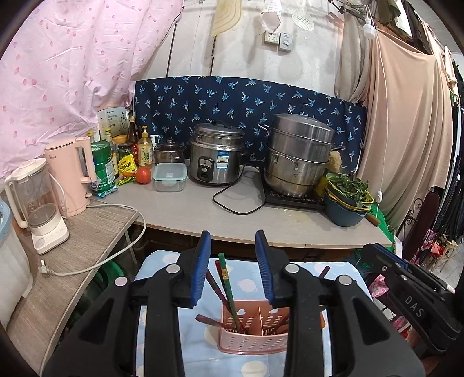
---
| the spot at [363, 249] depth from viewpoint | 139 mm |
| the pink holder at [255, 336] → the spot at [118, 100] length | 1165 mm |
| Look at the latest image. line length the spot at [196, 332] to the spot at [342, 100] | 1237 mm |
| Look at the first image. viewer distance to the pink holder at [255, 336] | 183 mm |
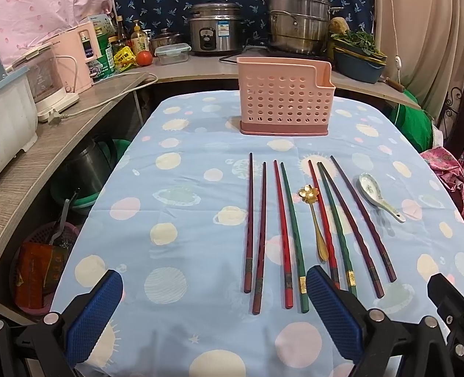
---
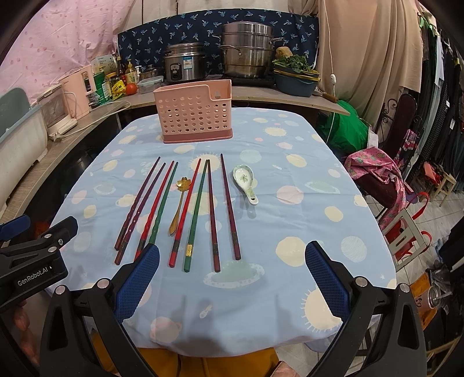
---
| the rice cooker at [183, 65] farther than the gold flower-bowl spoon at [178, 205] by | 482 mm |
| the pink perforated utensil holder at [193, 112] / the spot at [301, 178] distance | 286 mm |
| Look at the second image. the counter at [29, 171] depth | 282 mm |
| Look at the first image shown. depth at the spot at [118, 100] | 782 mm |
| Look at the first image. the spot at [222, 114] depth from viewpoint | 935 mm |
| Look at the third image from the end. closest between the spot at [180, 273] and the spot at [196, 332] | the spot at [180, 273] |
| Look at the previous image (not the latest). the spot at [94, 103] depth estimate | 480 mm |
